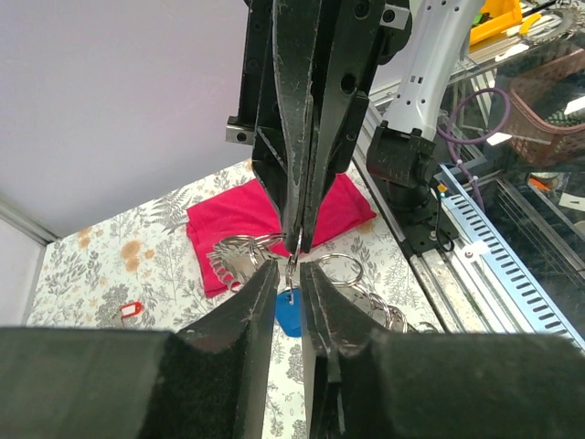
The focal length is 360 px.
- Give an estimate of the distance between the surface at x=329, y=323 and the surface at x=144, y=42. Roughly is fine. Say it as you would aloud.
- six hundred seventy-seven millimetres
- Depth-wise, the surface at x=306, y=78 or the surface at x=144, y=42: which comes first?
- the surface at x=306, y=78
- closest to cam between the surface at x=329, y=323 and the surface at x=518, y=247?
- the surface at x=329, y=323
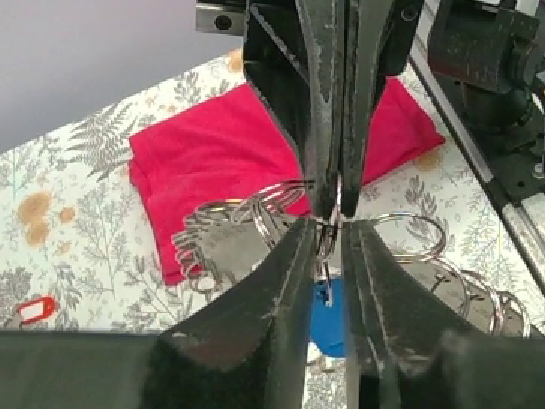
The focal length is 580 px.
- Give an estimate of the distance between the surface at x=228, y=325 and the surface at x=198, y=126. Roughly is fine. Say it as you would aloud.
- six hundred four millimetres
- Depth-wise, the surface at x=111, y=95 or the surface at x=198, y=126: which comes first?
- the surface at x=198, y=126
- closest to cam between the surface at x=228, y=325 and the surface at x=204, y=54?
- the surface at x=228, y=325
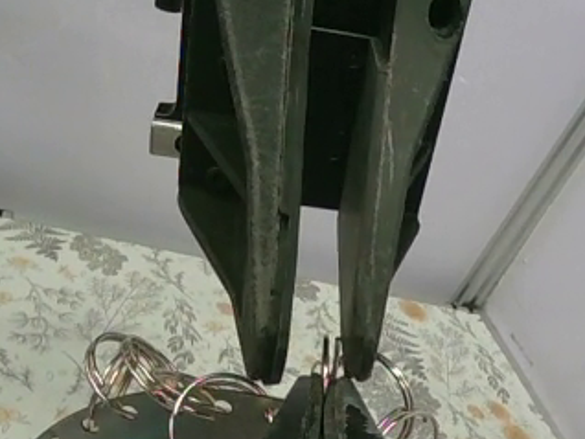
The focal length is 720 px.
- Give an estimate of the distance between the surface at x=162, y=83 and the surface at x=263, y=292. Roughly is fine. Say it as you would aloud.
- six hundred seventy-seven millimetres
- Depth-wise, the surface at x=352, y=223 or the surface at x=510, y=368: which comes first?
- the surface at x=352, y=223
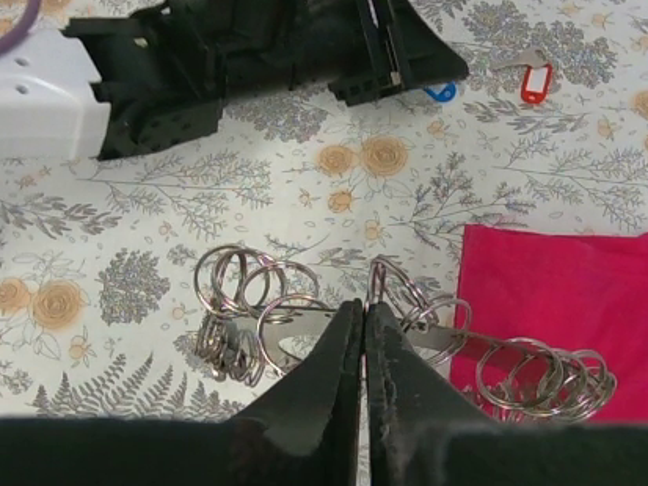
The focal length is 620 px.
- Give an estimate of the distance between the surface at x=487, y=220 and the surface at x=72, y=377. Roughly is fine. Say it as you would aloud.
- three hundred forty-four millimetres
